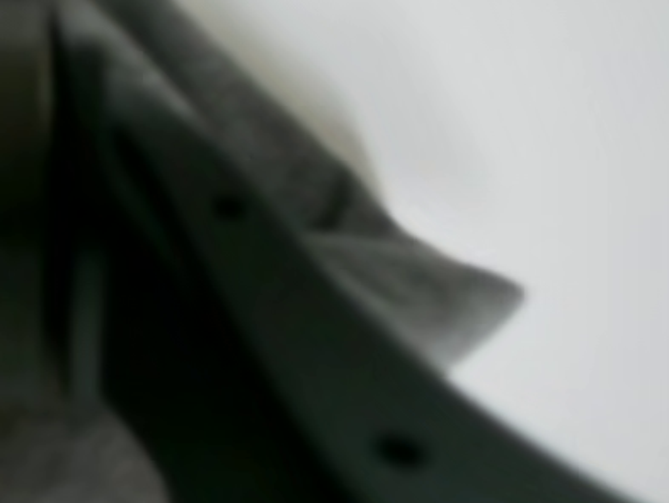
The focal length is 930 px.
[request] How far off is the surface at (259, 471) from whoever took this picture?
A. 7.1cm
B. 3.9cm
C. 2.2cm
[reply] A
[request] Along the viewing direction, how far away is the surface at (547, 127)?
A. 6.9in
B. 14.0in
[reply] A
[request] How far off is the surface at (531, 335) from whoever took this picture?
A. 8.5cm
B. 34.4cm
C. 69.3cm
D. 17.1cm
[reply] D
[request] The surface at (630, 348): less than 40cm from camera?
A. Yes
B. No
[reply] A
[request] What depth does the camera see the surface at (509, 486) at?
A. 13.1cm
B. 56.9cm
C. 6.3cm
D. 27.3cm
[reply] C
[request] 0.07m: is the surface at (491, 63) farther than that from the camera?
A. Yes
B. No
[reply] A
